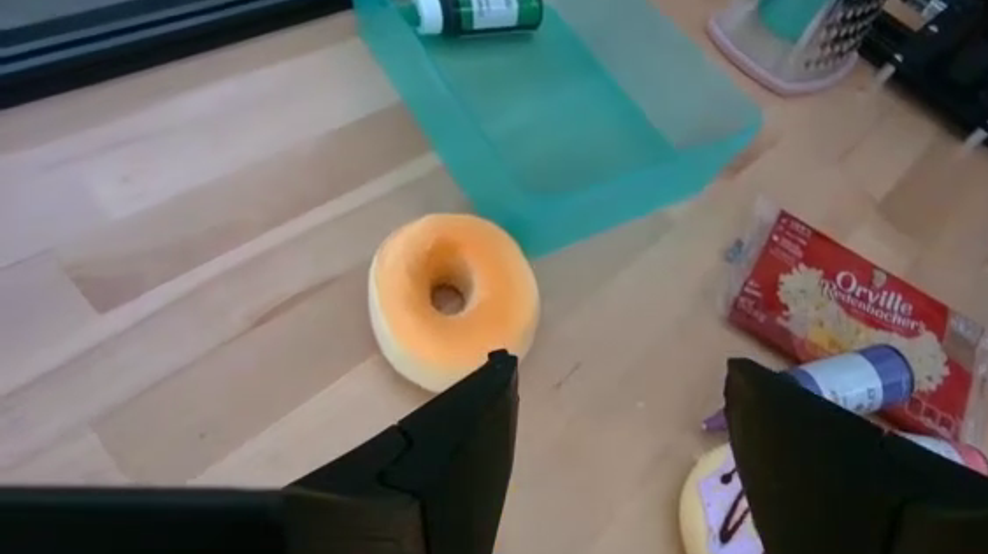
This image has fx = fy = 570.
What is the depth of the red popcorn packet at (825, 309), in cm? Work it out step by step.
Physical size ≈ 17.9 cm
Opposite edges: (728, 252), (975, 397)
Size in the image = √((975 - 728)² + (397 - 252)²) = 286 px
Distance from the camera = focal length · physical size / size in the image = 570 · 17.9 / 286 = 35.7 cm
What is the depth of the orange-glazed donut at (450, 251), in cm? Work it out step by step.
Physical size ≈ 8.2 cm
Opposite edges: (374, 329), (527, 262)
Size in the image = √((527 - 374)² + (329 - 262)²) = 167 px
Distance from the camera = focal length · physical size / size in the image = 570 · 8.2 / 167 = 28.0 cm
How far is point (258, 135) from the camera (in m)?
0.342
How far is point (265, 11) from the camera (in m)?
0.381
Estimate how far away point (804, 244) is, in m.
0.391
